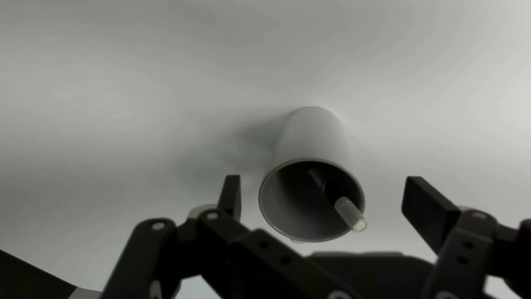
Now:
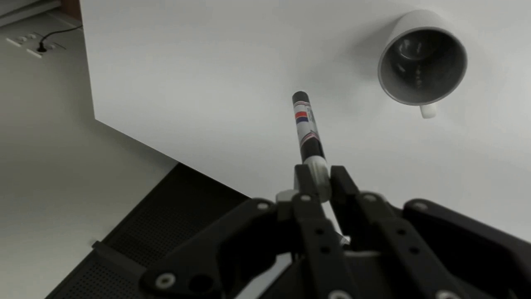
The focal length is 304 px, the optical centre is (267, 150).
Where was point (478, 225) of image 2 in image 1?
on the gripper
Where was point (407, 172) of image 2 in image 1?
hidden
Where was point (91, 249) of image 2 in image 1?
out of view
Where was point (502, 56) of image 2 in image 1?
hidden
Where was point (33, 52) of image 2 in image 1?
out of view
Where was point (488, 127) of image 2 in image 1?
hidden
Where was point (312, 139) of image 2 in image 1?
moved
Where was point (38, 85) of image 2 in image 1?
out of view
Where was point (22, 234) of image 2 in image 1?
out of view
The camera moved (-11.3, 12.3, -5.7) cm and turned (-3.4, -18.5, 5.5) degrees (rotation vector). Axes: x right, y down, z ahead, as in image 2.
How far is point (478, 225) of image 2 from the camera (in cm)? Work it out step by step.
Same point in image 1: it moves with the camera, so can't triangulate
Depth ≈ 10.8 cm
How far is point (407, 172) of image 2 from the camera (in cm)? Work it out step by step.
Same point in image 1: hidden, so can't triangulate
Depth ≈ 55.5 cm
